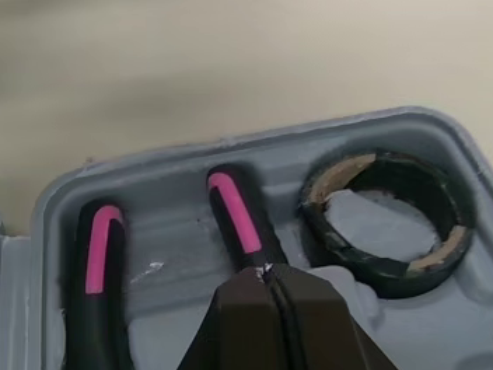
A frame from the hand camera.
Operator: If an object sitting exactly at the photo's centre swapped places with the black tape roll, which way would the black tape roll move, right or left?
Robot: Left.
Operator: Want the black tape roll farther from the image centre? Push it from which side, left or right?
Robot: Left.
